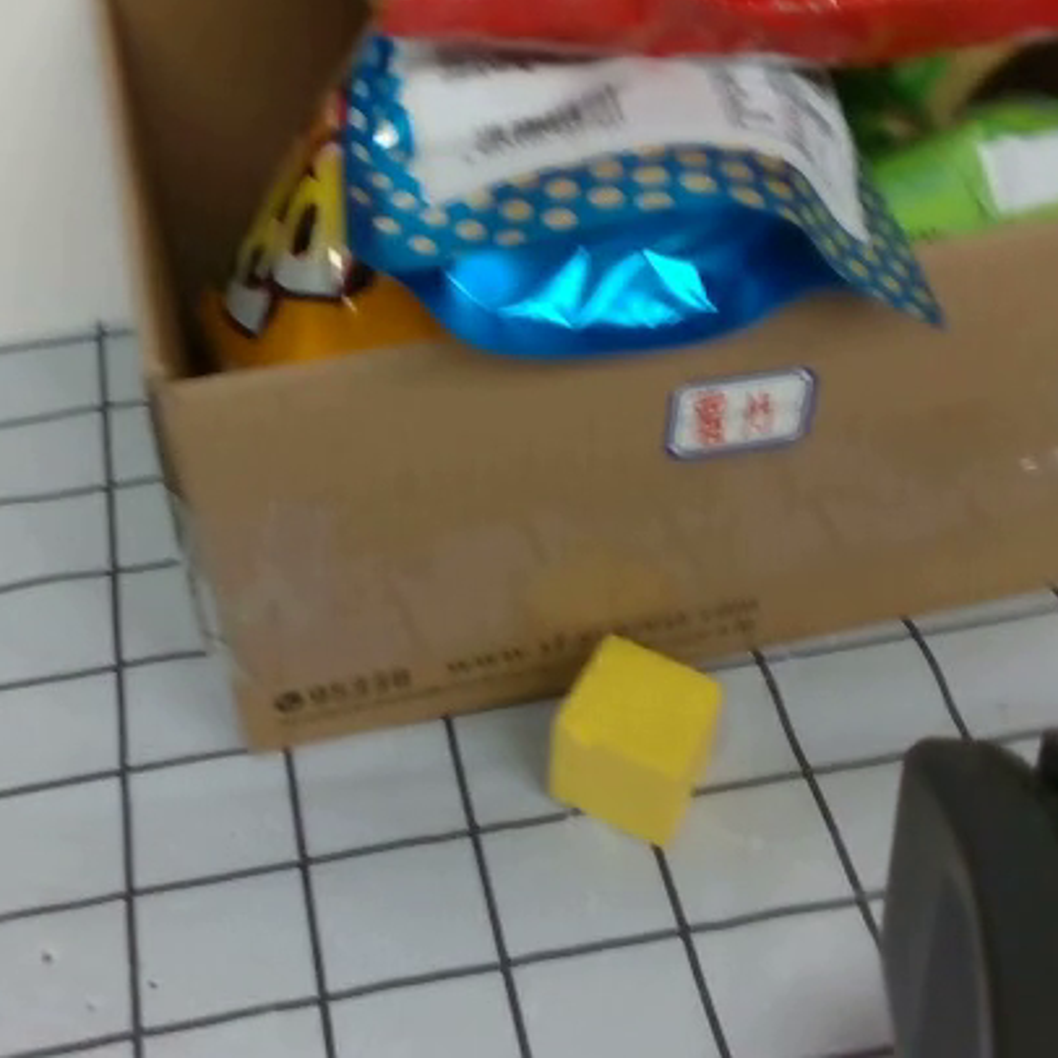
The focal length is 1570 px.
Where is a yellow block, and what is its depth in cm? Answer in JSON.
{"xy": [637, 736], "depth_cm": 42.5}
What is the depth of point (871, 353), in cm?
39.4
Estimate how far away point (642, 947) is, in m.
0.422
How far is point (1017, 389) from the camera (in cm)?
41.8
